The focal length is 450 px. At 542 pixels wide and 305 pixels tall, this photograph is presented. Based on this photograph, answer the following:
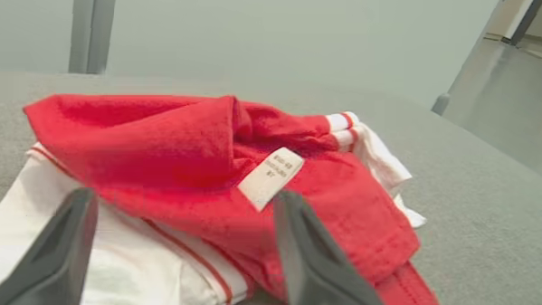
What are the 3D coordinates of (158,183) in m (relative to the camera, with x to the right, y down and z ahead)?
(-0.056, 0.015, 0.217)

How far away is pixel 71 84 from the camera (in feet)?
1.304

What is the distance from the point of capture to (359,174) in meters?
0.256

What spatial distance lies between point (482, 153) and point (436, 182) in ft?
0.543

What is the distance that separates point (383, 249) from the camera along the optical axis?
0.237m

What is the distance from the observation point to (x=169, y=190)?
0.218 m

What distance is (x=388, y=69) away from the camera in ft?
4.002

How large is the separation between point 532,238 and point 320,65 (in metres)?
0.715

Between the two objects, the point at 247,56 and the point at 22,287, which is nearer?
the point at 22,287

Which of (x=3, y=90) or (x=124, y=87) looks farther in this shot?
(x=124, y=87)

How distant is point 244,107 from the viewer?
24.5 centimetres

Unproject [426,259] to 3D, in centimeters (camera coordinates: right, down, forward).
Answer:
(10.7, 7.6, 33.7)

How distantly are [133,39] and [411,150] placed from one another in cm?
51.8

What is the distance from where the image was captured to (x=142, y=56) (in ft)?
2.655

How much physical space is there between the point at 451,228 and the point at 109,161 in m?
0.294

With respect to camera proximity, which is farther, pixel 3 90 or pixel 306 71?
pixel 306 71

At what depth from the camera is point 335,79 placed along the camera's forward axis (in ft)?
3.710

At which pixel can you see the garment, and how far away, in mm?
(191, 166), 217 mm
